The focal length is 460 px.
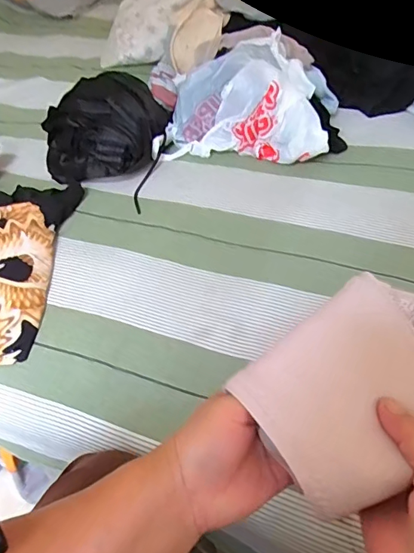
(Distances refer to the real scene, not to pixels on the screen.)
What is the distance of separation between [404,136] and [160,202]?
16.30 inches

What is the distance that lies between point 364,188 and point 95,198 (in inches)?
15.82

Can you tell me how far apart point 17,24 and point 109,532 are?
138.0cm

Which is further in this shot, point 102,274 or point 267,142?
point 267,142

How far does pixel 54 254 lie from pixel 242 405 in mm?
414

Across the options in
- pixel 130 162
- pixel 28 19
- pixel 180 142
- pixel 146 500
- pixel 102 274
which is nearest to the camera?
pixel 146 500

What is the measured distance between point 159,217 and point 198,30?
41.4 centimetres

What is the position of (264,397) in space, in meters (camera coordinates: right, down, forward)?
(0.036, 0.075, 0.284)

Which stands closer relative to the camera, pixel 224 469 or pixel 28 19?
pixel 224 469

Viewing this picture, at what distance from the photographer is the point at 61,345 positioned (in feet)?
1.76

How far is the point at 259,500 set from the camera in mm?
294

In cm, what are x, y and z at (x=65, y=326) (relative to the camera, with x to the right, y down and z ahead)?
(-16.9, 6.0, 54.4)

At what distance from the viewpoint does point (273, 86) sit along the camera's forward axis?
0.70 m

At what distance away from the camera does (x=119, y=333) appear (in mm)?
523

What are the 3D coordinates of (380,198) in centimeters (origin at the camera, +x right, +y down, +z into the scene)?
(24.8, -11.1, 67.1)

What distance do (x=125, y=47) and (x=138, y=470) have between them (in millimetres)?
987

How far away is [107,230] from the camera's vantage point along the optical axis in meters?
0.66

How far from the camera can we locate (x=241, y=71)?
72.7cm

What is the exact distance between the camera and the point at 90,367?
500mm

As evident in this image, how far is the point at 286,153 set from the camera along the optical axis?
72.9cm

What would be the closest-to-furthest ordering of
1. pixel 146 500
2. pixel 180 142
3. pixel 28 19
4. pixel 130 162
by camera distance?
pixel 146 500 < pixel 130 162 < pixel 180 142 < pixel 28 19

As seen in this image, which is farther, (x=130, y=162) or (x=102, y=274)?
(x=130, y=162)

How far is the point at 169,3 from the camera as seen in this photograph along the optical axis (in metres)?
1.04
